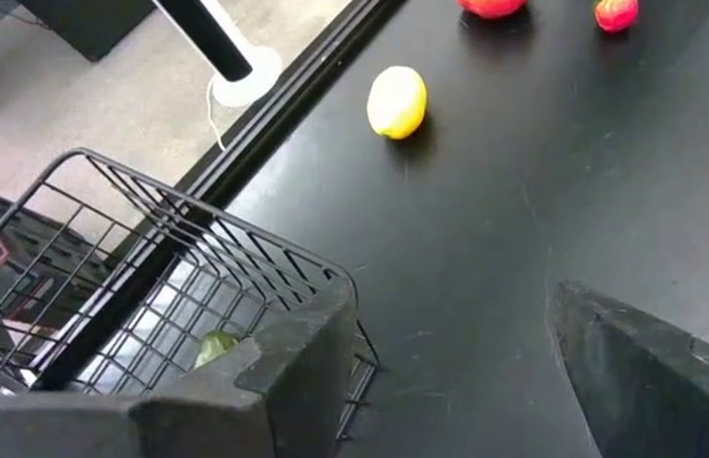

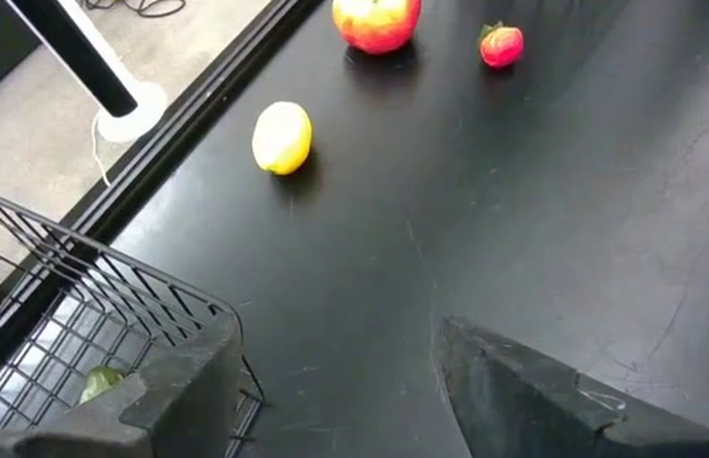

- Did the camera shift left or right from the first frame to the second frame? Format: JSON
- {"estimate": "right"}
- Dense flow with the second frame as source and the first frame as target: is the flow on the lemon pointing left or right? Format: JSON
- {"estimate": "right"}
